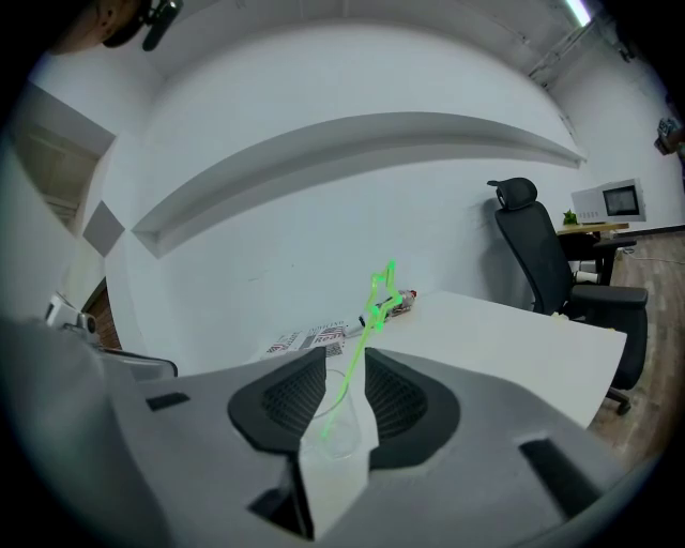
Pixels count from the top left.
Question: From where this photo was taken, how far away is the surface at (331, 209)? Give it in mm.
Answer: 628 mm.

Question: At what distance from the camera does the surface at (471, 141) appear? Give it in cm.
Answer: 65.9 cm.

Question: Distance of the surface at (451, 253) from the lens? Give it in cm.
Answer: 63.8 cm.

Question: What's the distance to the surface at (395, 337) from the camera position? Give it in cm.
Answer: 40.5 cm.

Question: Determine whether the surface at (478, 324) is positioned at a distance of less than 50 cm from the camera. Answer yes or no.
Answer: Yes.

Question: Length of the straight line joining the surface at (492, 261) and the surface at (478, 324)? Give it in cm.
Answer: 59.3 cm.

